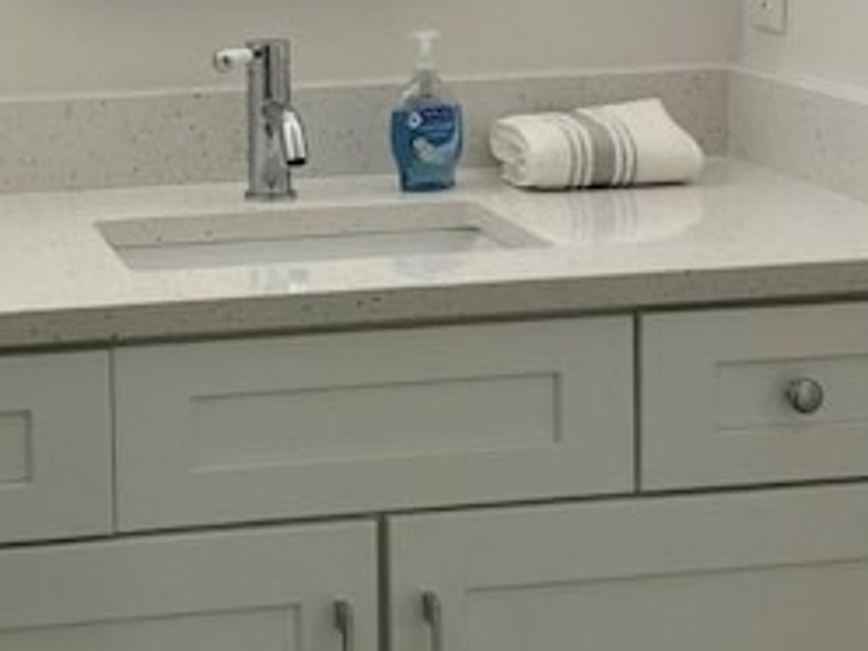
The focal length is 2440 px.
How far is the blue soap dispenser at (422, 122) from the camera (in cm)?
248.8
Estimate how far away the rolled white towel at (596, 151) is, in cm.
248.4
